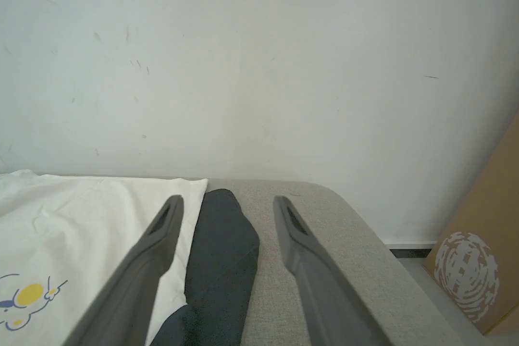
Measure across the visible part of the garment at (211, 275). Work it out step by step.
Actual size ≈ 7.6 cm
Endpoints: (187, 267), (251, 290)
Apparent size = sqrt((251 - 187)^2 + (290 - 267)^2) = 68 px
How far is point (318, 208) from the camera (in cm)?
43.2
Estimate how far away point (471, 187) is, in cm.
68.3
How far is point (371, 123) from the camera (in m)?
0.586
